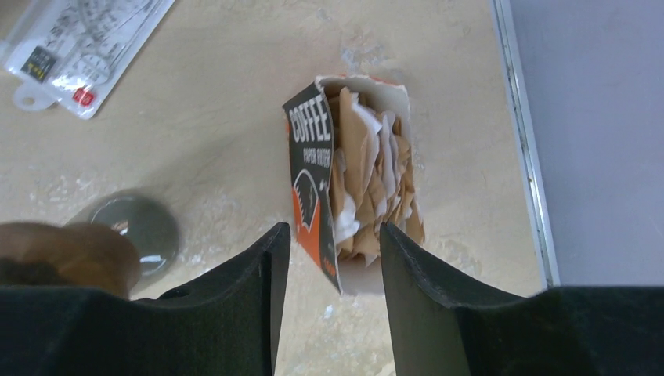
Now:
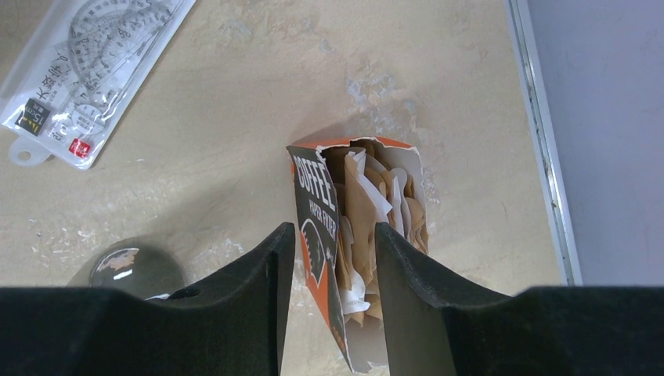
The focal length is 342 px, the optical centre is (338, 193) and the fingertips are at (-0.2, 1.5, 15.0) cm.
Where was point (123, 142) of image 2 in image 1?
[126, 94]
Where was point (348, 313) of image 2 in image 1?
[340, 242]
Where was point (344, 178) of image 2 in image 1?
[339, 111]
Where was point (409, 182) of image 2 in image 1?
[397, 121]
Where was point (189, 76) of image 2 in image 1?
[193, 34]
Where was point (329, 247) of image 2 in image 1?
[322, 178]
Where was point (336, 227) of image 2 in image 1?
[330, 154]
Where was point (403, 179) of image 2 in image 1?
[392, 118]
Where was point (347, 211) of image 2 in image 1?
[340, 142]
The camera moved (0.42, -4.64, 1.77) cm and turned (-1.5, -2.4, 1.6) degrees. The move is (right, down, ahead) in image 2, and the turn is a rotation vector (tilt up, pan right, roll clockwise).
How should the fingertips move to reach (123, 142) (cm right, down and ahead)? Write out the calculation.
In image 1: (126, 94)
Lens distortion: small
Corrected for the turn = (126, 94) rotated by (1.5, 2.4, -1.6) degrees = (141, 92)
Parallax in y = 92 - 142 = -50 px
Pixels from centre = 92 - 193 = -101 px
Depth = (focal length * move down - pixels from centre * move ahead) / parallax = (342 * (-4.64) - (-101) * 1.77) / (-50) = (-1586.88 - (-178.77)) / (-50) = -1408.11 / (-50) = 28.2 cm
Right of the camera ~ -18.0 cm
Down from the camera ~ -4.3 cm
From the fingertips = (right, down, depth) - fingertips = (-18.0, -4.3, 28.2) - (-0.2, 1.5, 15.0) = (-17.8, -5.8, 13.2) cm
Between the fingers? no
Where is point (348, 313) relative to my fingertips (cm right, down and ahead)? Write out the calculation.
In image 1: (340, 242)
Lens distortion: small
Corrected for the turn = (340, 242) rotated by (1.5, 2.4, -1.6) degrees = (356, 233)
Parallax in y = 233 - 313 = -80 px
Pixels from centre = 233 - 193 = 40 px
Depth = (focal length * move down - pixels from centre * move ahead) / parallax = (342 * (-4.64) - 40 * 1.77) / (-80) = (-1586.88 - 70.8) / (-80) = -1657.68 / (-80) = 20.7 cm
Right of the camera = (x - centre x) * depth / focal length = (348 - 338) * 20.7 / 342 = 0.6 cm
Down from the camera = (y - centre y) * depth / focal length = (313 - 193) * 20.7 / 342 = 7.3 cm
From the fingertips = (right, down, depth) - fingertips = (0.6, 7.3, 20.7) - (-0.2, 1.5, 15.0) = (0.8, 5.8, 5.7) cm
Between the fingers? no
